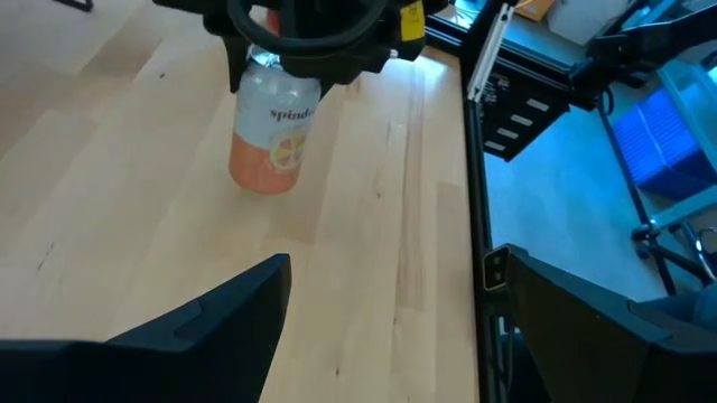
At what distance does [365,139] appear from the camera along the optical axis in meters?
0.47

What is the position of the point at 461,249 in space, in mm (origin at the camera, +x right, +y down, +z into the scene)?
(118, 52, 431)

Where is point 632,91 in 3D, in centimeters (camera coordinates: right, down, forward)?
(220.5, -93.1, 292.3)

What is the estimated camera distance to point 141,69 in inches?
16.10

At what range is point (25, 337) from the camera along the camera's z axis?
258 millimetres

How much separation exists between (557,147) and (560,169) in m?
0.19

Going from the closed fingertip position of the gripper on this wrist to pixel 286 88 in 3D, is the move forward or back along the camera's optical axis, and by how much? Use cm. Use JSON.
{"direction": "forward", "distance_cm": 16.1}

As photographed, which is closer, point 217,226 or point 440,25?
point 217,226

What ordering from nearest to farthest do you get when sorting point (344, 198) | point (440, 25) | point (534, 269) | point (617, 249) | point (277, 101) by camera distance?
point (534, 269), point (277, 101), point (344, 198), point (440, 25), point (617, 249)

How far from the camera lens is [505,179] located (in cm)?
182.0

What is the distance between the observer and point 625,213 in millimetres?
2037

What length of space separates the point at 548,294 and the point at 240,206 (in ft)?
1.07

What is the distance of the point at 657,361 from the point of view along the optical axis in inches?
2.23

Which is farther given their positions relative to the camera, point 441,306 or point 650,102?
point 650,102

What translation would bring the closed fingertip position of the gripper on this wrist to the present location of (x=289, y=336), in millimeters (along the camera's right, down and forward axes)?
(-73, 96, 208)

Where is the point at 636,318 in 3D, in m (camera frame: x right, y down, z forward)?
(0.050, 0.021, 0.065)

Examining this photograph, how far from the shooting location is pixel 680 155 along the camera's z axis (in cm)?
201.4

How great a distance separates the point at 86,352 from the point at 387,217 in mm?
384

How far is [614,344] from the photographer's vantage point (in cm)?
6.5

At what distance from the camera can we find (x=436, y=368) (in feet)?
1.14

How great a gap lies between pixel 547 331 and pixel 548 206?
197.1 cm

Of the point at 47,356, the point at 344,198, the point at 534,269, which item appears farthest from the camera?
the point at 344,198

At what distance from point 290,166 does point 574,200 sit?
6.571 feet

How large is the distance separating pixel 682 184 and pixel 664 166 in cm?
17.9

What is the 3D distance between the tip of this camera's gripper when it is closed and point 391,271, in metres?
0.28

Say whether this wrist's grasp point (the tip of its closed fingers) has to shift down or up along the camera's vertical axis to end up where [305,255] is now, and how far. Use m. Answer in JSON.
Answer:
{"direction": "down", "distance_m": 0.031}

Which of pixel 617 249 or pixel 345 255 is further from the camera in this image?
pixel 617 249
